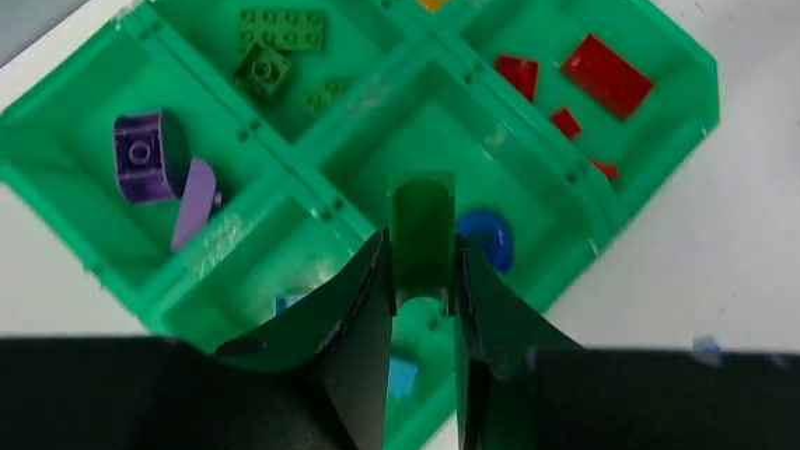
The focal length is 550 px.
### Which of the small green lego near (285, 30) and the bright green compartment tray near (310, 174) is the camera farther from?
small green lego

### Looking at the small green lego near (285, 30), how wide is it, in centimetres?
3.1

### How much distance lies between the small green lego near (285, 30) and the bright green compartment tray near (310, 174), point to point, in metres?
0.141

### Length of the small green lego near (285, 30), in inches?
2.4

